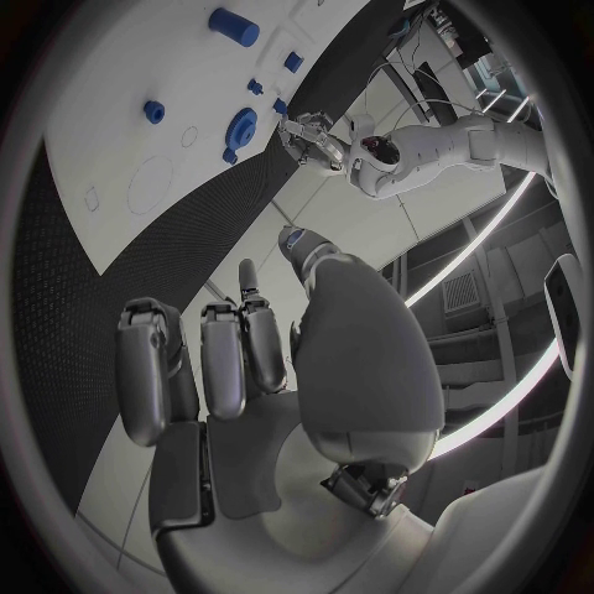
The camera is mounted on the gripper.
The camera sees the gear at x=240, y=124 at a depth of 18.6 centimeters.
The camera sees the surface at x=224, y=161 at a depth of 24.4 centimeters.
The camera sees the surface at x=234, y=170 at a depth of 31.1 centimeters.
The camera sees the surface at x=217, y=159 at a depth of 21.9 centimeters.
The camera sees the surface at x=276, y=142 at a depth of 39.3 centimeters.
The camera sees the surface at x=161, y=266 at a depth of 27.9 centimeters.
